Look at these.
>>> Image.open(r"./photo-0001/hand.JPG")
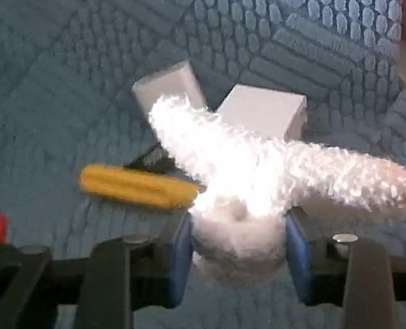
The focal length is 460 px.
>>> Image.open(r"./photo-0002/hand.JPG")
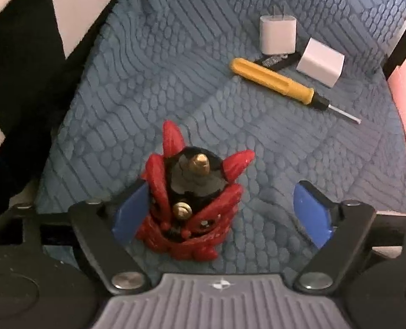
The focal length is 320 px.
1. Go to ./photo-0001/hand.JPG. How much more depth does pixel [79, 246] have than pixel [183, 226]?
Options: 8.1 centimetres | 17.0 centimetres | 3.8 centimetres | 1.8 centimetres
17.0 centimetres
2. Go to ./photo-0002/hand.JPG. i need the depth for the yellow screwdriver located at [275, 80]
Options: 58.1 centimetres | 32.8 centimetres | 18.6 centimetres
32.8 centimetres
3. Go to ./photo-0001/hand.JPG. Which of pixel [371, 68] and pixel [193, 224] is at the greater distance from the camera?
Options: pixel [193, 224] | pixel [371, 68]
pixel [371, 68]
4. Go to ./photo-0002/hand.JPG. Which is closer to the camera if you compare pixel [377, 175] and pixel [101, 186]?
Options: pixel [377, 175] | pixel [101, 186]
pixel [101, 186]
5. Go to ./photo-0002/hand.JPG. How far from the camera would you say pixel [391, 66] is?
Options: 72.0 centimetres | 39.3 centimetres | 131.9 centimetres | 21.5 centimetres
39.3 centimetres
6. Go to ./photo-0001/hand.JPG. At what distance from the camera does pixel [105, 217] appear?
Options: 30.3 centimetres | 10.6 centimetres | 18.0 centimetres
30.3 centimetres
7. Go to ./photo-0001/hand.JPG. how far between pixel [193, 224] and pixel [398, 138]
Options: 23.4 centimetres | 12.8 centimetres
23.4 centimetres
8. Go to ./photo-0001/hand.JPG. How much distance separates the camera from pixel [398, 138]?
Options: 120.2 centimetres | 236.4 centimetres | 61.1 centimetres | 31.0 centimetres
31.0 centimetres
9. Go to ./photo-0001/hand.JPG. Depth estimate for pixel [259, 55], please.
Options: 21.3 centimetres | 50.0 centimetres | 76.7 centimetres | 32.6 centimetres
32.6 centimetres
